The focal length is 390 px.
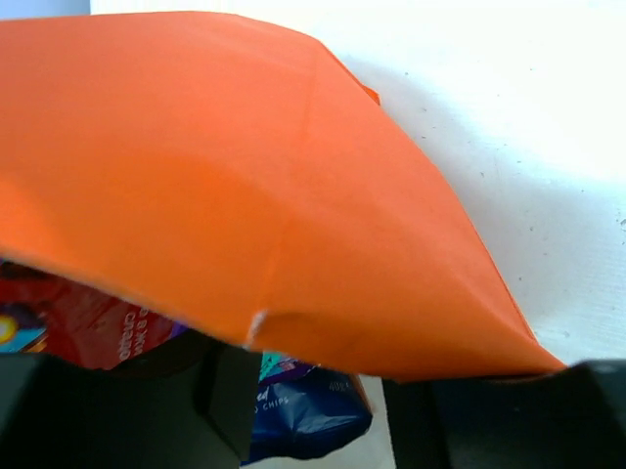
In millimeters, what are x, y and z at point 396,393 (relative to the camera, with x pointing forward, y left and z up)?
(95, -19, -38)

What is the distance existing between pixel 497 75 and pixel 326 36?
12.8cm

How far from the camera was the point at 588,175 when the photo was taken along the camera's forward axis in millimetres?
204

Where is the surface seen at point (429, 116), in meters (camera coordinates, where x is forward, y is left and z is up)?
(0.248, -0.070, 0.080)

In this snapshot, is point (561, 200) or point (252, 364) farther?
point (561, 200)

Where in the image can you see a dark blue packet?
(307, 415)

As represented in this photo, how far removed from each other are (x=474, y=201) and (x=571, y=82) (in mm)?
80

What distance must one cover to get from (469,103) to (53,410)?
250 mm

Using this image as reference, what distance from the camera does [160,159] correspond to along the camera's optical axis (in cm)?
8.2

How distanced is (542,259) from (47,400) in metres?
0.24

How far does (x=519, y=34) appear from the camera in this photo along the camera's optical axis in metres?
0.21

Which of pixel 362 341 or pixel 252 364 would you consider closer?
pixel 362 341

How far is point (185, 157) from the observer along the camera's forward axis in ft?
0.27

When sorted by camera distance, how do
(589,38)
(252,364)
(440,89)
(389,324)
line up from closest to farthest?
(389,324) < (252,364) < (589,38) < (440,89)

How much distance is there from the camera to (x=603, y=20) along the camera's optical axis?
193 millimetres

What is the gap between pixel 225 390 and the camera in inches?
3.22

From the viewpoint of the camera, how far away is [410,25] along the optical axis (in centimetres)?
24.7

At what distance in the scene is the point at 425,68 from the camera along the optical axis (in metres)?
0.24
